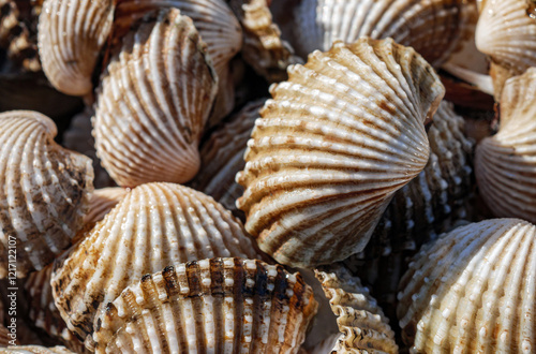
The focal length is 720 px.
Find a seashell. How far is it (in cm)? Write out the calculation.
Position in the image: (336, 150)
Edges: (269, 253), (404, 47)
Size in the image = sqrt((404 - 269)**2 + (253 - 47)**2) = 246 px
Physical size ~ 5.0 cm
Depth = focal length * physical size / size in the image = 720 * 5.0 / 246 = 14.6 cm
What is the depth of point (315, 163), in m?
0.143
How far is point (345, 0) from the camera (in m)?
0.183
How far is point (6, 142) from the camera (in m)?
0.158
